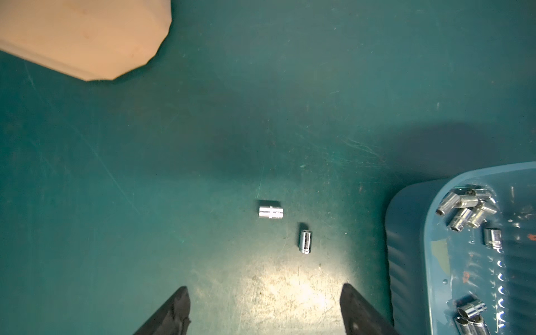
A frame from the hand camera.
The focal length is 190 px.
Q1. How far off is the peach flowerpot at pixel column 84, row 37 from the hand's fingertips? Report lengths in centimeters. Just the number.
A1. 20.0

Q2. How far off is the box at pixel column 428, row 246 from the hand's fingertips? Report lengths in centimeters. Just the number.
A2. 13.9

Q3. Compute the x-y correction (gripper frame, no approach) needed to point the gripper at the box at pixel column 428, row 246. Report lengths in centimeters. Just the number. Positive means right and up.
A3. [12.9, -2.6]

